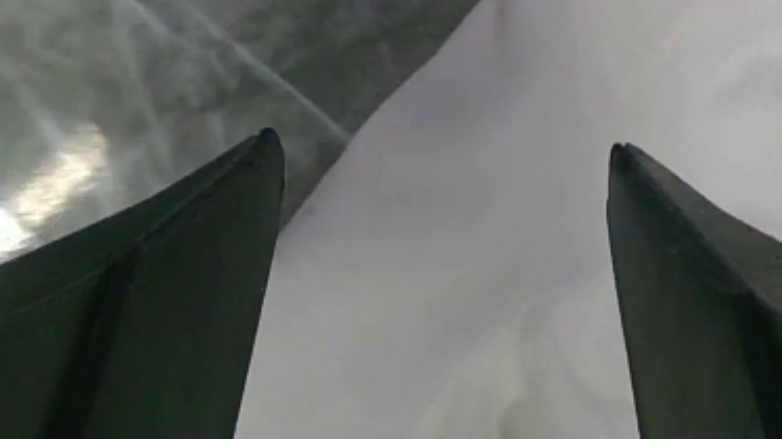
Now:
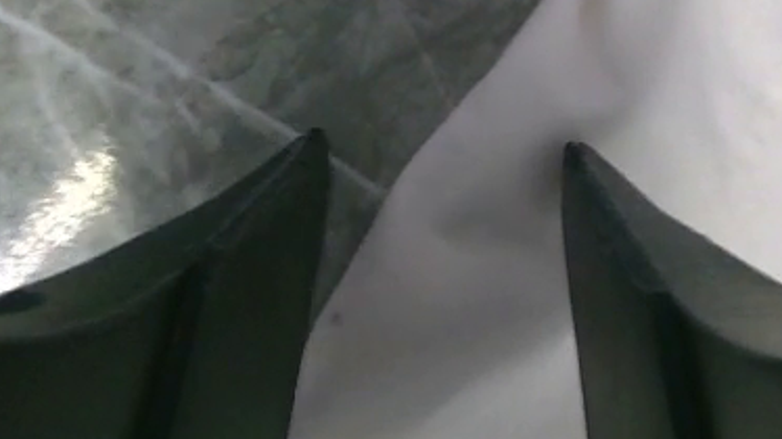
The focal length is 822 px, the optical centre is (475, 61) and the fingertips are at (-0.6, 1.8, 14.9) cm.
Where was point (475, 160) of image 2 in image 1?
[411, 118]
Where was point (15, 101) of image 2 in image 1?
[104, 40]
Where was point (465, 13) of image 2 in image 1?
[412, 17]
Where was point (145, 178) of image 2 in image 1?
[181, 103]
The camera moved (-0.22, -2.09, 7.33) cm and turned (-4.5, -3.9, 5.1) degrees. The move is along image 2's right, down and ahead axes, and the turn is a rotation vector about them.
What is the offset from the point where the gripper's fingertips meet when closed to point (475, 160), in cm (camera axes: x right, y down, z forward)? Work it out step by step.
Same point in image 1: (411, 118)
Lens distortion: small
Without the rotation = (411, 118) rotated by (4.5, 3.9, -5.1) degrees = (470, 56)
Parallax in y = 56 - 160 = -104 px
Pixels from centre = 56 - 61 = -5 px
Depth = (focal length · move down - pixels from centre · move ahead) / parallax = (822 · (-2.09) - (-5) · 7.33) / (-104) = (-1717.98 - (-36.65)) / (-104) = -1681.33 / (-104) = 16.2 cm
Right of the camera = (x - centre x) · depth / focal length = (475 - 475) · 16.2 / 822 = 0.0 cm
Down from the camera = (y - centre y) · depth / focal length = (160 - 61) · 16.2 / 822 = 2.0 cm
From the fingertips = (right, down, depth) - fingertips = (0.0, 2.0, 16.2) - (-0.6, 1.8, 14.9) = (0.6, 0.2, 1.3) cm
Between the fingers? maybe
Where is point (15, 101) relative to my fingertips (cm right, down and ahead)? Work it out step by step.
Same point in image 1: (104, 40)
Lens distortion: small
Without the rotation = (104, 40) rotated by (4.5, 3.9, -5.1) degrees = (165, 7)
Parallax in x = 165 - 15 = 150 px
Pixels from centre = 165 - 475 = -310 px
Depth = (focal length · move right - pixels from centre · move ahead) / parallax = (822 · (-0.22) - (-310) · 7.33) / 150 = (-180.84 - (-2272.3)) / 150 = 2091.46 / 150 = 13.9 cm
Right of the camera = (x - centre x) · depth / focal length = (15 - 475) · 13.9 / 822 = -7.8 cm
Down from the camera = (y - centre y) · depth / focal length = (101 - 61) · 13.9 / 822 = 0.7 cm
From the fingertips = (right, down, depth) - fingertips = (-7.8, 0.7, 13.9) - (-0.6, 1.8, 14.9) = (-7.2, -1.1, -1.0) cm
Between the fingers? no
